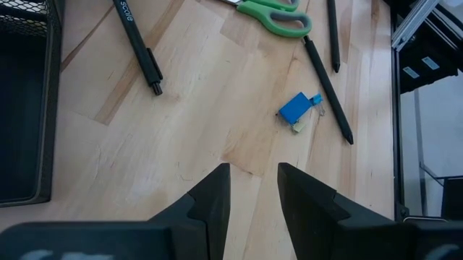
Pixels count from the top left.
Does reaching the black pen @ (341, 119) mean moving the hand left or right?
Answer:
I'm going with right.
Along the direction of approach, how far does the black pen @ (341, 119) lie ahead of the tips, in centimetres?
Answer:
Around 17.0 centimetres to go.
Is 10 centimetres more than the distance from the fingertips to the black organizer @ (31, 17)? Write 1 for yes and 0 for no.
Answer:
0
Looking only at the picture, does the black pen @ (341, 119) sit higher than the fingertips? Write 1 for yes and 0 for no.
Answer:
1.
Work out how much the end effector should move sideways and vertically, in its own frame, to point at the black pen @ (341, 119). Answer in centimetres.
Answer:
It's 11.8 centimetres to the right and 2.5 centimetres down in the gripper's frame.
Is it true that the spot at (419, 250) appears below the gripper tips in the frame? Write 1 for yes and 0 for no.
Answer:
1.
